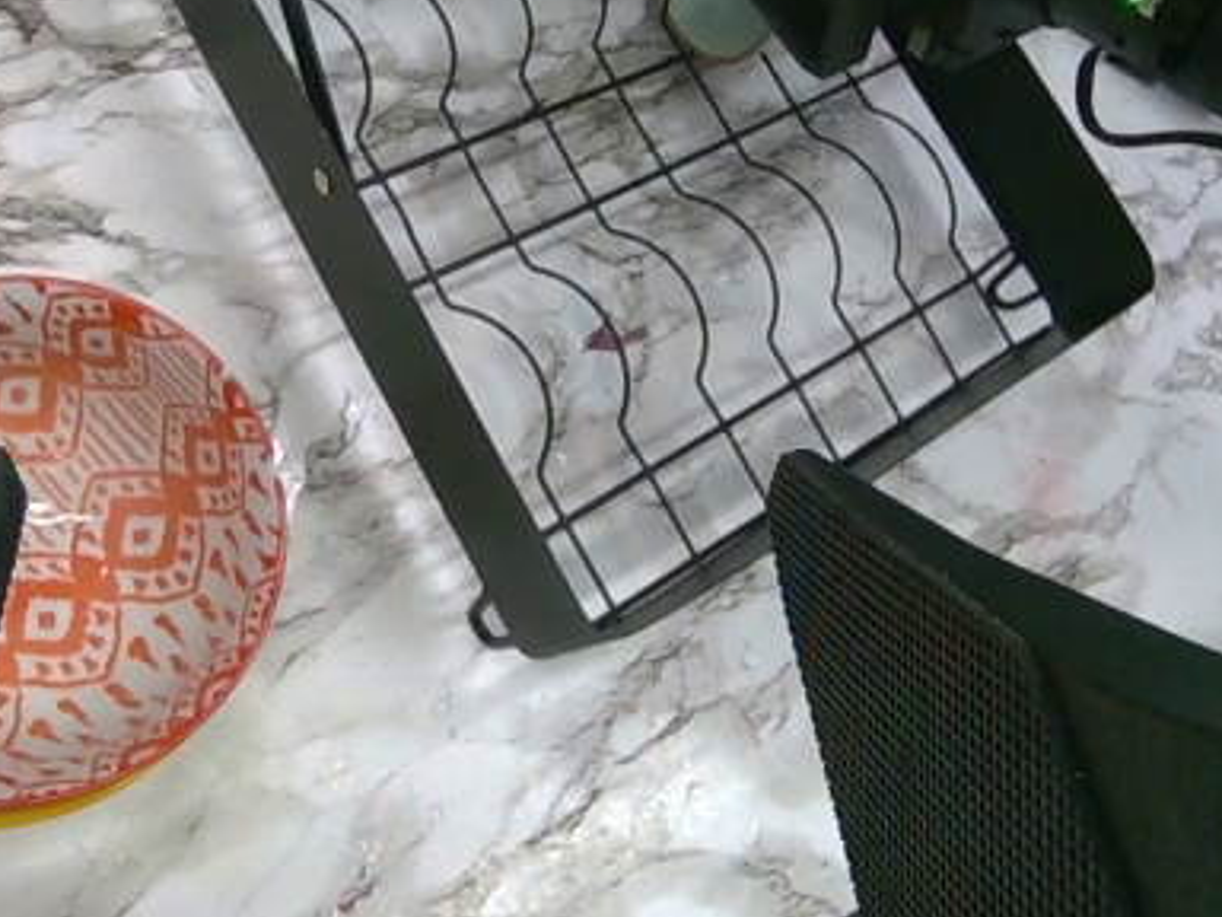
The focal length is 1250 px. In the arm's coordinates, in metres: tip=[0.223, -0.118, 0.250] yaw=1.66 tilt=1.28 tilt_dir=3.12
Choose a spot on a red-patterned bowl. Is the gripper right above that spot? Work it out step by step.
Red-patterned bowl: at (144, 590)
Spot straight below the gripper: (198, 646)
Error right in the image ≈ -0.012 m
Error up in the image ≈ 0.017 m
Image right, in the arm's axes = (cos(yaw), sin(yaw)) = (cos(1.66), sin(1.66)) = (-0.089, 0.996)
Image up, in the arm's axes = (-sin(yaw), cos(yaw)) = (-0.996, -0.089)
Move = error right × image right + error up × image up = -0.012 × (-0.089, 0.996) + 0.017 × (-0.996, -0.089) = (-0.016, -0.013) m
Target = tip + move = (0.223, -0.118) + (-0.016, -0.013) = (0.207, -0.131) m
Distance to move = √((-0.016)² + (-0.013)²) = 0.021 m
Lined up (within 0.02 m)? 0.021 ≥ 0.02, so no
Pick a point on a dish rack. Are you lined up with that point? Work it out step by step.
Dish rack: at (625, 272)
Spot straight below the gripper: (198, 646)
Error right in the image ≈ 0.157 m
Error up in the image ≈ 0.151 m
Image right, in the arm's axes = (cos(yaw), sin(yaw)) = (cos(1.66), sin(1.66)) = (-0.089, 0.996)
Image up, in the arm's axes = (-sin(yaw), cos(yaw)) = (-0.996, -0.089)
Move = error right × image right + error up × image up = 0.157 × (-0.089, 0.996) + 0.151 × (-0.996, -0.089) = (-0.164, 0.143) m
Target = tip + move = (0.223, -0.118) + (-0.164, 0.143) = (0.059, 0.025) m
Distance to move = √((-0.164)² + 0.143²) = 0.218 m
Lined up (within 0.02 m)? 0.218 ≥ 0.02, so no
